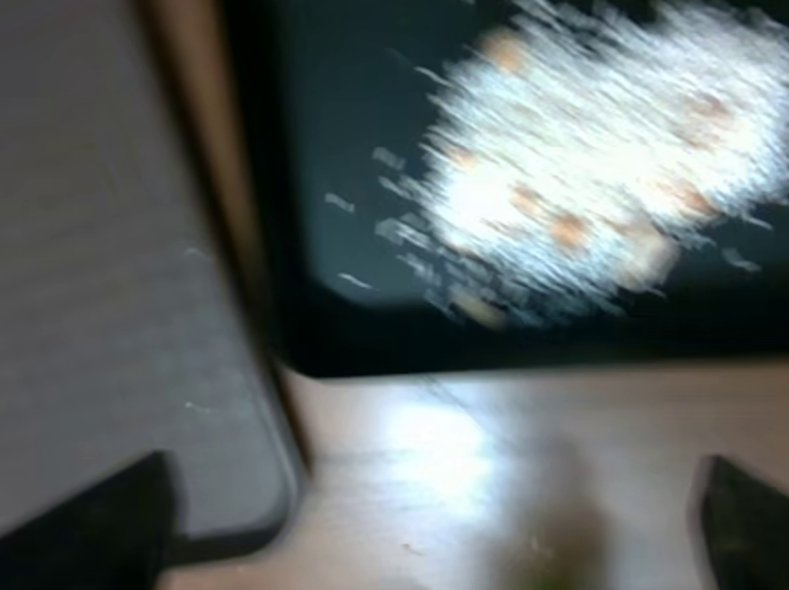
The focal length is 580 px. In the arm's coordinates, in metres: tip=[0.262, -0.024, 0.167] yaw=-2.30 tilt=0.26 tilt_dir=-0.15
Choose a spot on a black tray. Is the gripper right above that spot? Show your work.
Black tray: at (332, 36)
Spot straight below the gripper: (487, 288)
Gap right in the picture ~ -0.069 m
Gap up in the picture ~ 0.110 m
Picture right, in the arm's axes = (cos(yaw), sin(yaw)) = (cos(-2.30), sin(-2.30)) = (-0.666, -0.746)
Picture up, in the arm's axes = (-sin(yaw), cos(yaw)) = (0.746, -0.666)
Move = gap right * picture right + gap up * picture up = -0.069 * (-0.666, -0.746) + 0.110 * (0.746, -0.666) = (0.128, -0.022) m
Goal = tip + move = (0.262, -0.024) + (0.128, -0.022) = (0.390, -0.046) m
Distance to move = sqrt(0.128**2 + (-0.022)**2) = 0.130 m
Lined up (within 0.02 m)? 0.130 >= 0.02, so no
